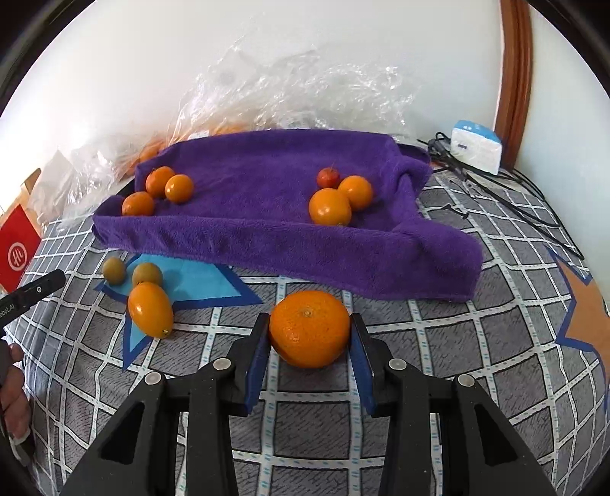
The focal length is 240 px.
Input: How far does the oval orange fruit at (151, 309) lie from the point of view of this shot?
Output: 0.123m
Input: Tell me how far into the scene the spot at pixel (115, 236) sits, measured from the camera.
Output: 0.178m
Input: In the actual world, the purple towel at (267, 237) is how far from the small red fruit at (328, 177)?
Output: 0.105m
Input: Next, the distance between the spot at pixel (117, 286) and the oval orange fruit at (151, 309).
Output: 0.081m
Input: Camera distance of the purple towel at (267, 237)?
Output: 0.144m
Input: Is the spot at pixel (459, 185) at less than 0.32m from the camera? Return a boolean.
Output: true
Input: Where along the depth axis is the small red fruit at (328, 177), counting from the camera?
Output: 0.215m
